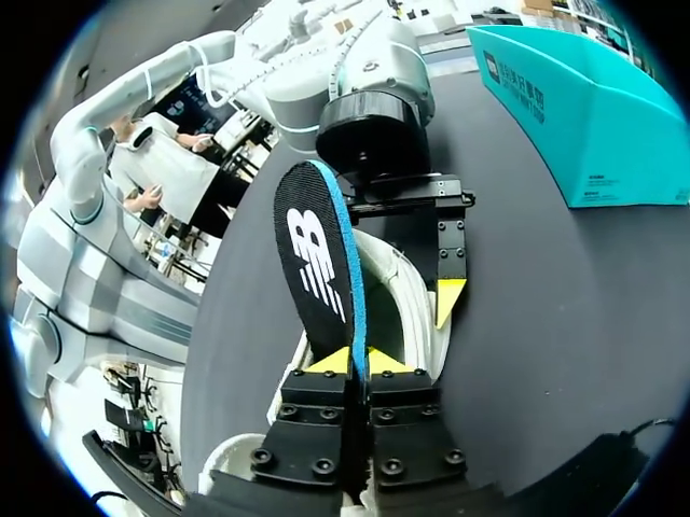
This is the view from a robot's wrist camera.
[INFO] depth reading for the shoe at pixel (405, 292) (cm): 12.5
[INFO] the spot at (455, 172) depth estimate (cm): 24.2
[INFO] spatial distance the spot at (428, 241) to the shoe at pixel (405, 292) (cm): 11.2
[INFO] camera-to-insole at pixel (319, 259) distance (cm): 11.3
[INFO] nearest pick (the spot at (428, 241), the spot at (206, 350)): spot at (428, 241)
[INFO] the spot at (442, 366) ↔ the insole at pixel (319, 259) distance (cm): 12.9
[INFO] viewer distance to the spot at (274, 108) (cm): 23.1
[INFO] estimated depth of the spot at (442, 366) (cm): 15.9
